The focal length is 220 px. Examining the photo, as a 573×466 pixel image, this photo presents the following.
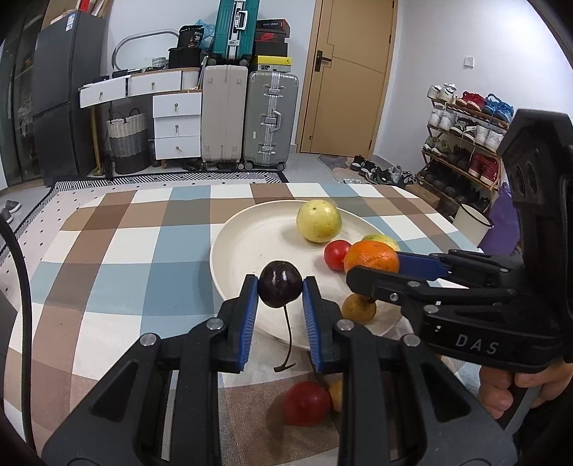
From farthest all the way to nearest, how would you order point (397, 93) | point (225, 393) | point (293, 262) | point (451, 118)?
point (397, 93) > point (451, 118) > point (293, 262) > point (225, 393)

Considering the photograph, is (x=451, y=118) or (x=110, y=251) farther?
(x=451, y=118)

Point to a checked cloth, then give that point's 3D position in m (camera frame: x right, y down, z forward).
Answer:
[117, 258], at (-0.207, 0.034, 0.214)

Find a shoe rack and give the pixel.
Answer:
(463,143)

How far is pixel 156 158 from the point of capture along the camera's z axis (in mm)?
1520

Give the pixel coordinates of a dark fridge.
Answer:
(63, 96)

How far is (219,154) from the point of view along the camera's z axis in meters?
1.651

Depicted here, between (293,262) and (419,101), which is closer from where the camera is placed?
(293,262)

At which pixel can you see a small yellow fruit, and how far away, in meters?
[336, 395], 0.123 meters

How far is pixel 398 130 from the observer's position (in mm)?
2115

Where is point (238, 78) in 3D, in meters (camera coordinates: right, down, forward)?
(-0.343, -1.126, 1.302)

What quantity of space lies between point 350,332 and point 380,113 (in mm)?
2837

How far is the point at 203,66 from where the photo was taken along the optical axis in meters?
1.202

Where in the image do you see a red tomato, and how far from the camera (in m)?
(306, 403), 0.113 m

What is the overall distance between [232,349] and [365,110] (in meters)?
2.735

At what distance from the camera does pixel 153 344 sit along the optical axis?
6.2cm

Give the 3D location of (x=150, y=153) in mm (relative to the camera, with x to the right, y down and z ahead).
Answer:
(-1205, -696, 1604)

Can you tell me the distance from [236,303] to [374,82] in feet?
9.111

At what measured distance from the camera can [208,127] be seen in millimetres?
1487

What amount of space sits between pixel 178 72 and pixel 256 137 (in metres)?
0.824

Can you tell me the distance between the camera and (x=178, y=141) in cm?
149.9

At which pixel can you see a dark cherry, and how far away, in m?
(280,289), 0.124 m

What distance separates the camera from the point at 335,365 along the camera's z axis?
67 mm
